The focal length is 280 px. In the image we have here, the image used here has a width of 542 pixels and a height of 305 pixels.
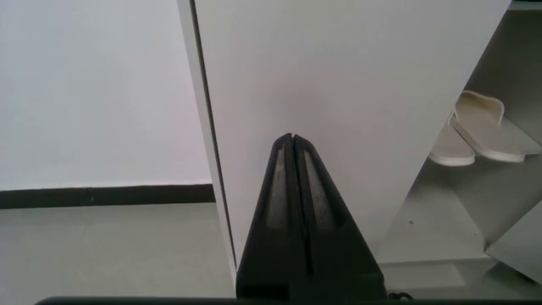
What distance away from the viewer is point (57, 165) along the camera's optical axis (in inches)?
28.51

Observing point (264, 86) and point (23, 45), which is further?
point (23, 45)

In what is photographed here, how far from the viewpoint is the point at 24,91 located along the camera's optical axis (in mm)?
584

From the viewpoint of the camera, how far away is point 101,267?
2.285 ft

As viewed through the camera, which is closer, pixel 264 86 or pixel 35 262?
pixel 264 86

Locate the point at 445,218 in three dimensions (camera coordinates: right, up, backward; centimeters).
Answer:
(40.2, -14.3, -63.0)

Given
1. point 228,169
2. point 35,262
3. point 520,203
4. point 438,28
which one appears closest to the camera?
point 438,28

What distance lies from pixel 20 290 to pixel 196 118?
0.59 metres

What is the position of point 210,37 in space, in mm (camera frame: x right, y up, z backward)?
(-47, 93, -220)

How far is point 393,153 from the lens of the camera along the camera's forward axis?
329 mm

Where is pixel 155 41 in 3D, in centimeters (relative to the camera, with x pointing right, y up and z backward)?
(-21.5, 21.5, -52.2)

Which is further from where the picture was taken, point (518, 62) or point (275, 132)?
point (518, 62)

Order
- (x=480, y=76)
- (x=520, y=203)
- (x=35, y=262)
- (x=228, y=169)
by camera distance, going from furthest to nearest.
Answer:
(x=35, y=262) > (x=480, y=76) > (x=520, y=203) > (x=228, y=169)

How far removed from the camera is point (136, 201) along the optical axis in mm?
804

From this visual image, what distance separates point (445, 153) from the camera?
0.42 meters

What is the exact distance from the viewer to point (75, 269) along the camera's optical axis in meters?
0.69

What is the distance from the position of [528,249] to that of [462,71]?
0.45 meters

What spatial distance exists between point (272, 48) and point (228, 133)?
0.10 m

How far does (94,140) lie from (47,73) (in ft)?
0.57

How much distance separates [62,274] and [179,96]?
1.762 ft

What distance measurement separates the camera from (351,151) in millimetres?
319

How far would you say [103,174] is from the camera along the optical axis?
0.75m

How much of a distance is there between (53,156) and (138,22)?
446 mm
